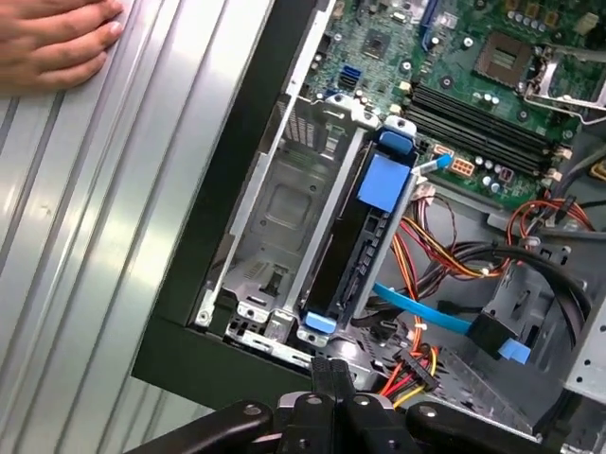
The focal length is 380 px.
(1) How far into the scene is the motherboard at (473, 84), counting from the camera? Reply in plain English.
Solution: From the viewpoint of this photo, the motherboard at (473, 84) is 13.2 inches away.
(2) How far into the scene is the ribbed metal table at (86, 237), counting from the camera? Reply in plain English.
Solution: From the viewpoint of this photo, the ribbed metal table at (86, 237) is 14.4 inches away.
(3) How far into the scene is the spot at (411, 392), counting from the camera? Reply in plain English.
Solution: From the viewpoint of this photo, the spot at (411, 392) is 7.4 inches away.
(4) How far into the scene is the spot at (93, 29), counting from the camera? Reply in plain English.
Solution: From the viewpoint of this photo, the spot at (93, 29) is 13.4 inches away.
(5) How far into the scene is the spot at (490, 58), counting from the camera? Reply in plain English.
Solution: From the viewpoint of this photo, the spot at (490, 58) is 13.1 inches away.
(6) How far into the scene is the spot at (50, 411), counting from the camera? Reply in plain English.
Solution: From the viewpoint of this photo, the spot at (50, 411) is 14.8 inches away.
